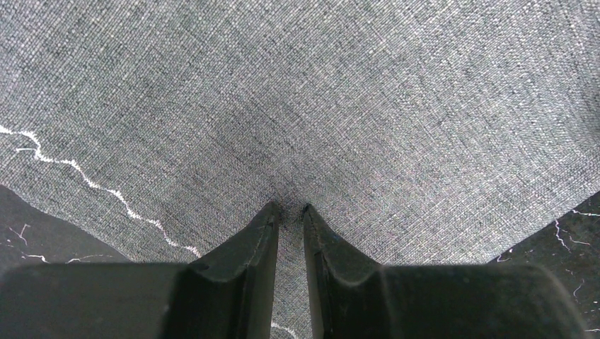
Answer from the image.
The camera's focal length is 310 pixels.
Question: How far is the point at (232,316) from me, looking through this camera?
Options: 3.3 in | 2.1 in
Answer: 2.1 in

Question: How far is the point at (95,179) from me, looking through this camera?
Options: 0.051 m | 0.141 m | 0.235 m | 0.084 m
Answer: 0.141 m

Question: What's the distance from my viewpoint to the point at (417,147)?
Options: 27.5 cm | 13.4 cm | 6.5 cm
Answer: 13.4 cm

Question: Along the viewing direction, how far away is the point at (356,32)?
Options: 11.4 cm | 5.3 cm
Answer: 11.4 cm

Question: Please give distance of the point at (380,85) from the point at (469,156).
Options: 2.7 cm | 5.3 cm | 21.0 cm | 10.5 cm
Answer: 5.3 cm

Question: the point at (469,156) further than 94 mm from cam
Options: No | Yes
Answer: Yes

